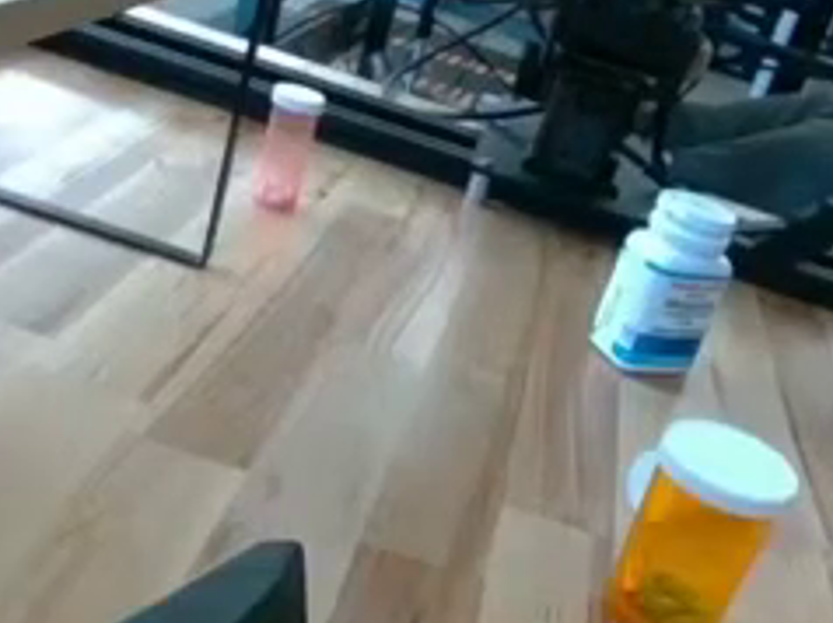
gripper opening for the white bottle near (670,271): 53 millimetres.
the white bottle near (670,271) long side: 92 millimetres.
